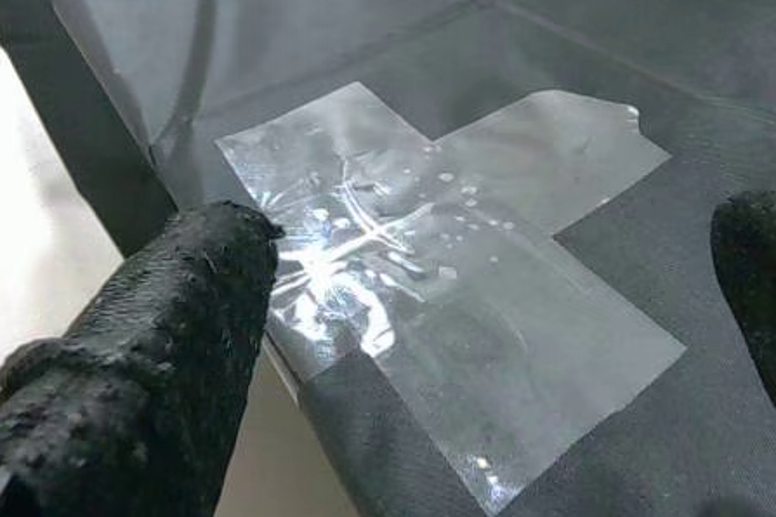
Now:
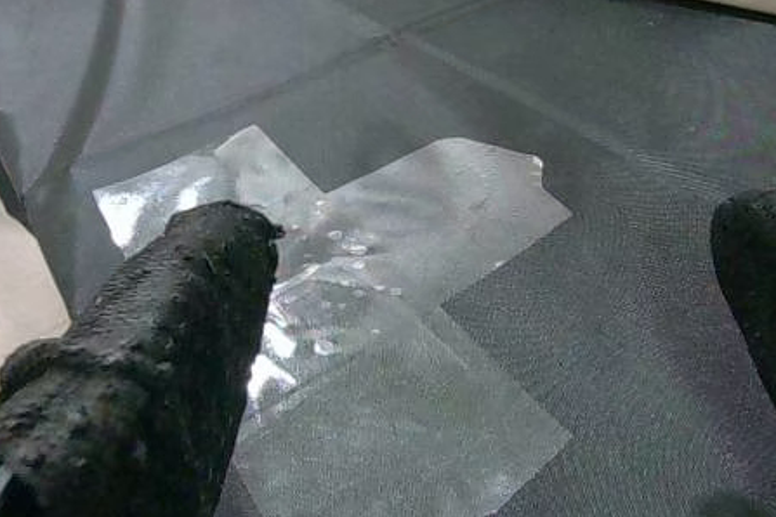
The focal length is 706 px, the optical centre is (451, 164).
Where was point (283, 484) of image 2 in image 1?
[424, 384]
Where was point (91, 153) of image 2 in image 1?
[207, 108]
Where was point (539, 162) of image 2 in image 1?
[634, 110]
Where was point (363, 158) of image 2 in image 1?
[465, 109]
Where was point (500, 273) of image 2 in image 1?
[607, 208]
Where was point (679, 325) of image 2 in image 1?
out of view
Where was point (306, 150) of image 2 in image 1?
[408, 102]
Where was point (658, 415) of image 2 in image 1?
hidden
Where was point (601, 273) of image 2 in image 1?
[703, 208]
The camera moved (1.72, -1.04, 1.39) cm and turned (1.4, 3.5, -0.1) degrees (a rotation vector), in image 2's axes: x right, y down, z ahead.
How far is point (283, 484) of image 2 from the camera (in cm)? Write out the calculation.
Match in image 1: (424, 384)
Lens distortion: small
With the camera's turn undone = (424, 384) rotated by (-1.4, -3.5, 0.1) degrees = (380, 404)
Disparity in x = 380 − 283 = 97 px
Pixels from centre = 380 − 451 = -71 px
Depth = (focal length × move right − pixels from centre × move ahead) / disparity = (706 × 1.72 − (-71) × 1.39) / 97 = (1214.32 − (-98.69)) / 97 = 1313.01 / 97 = 13.5 cm
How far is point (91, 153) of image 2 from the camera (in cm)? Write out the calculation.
Match in image 1: (207, 108)
Lens distortion: small
With the camera's turn undone = (207, 108) rotated by (-1.4, -3.5, 0.1) degrees = (158, 124)
Disparity in x = 158 − 91 = 67 px
Pixels from centre = 158 − 451 = -293 px
Depth = (focal length × move right − pixels from centre × move ahead) / disparity = (706 × 1.72 − (-293) × 1.39) / 67 = (1214.32 − (-407.27)) / 67 = 1621.59 / 67 = 24.2 cm
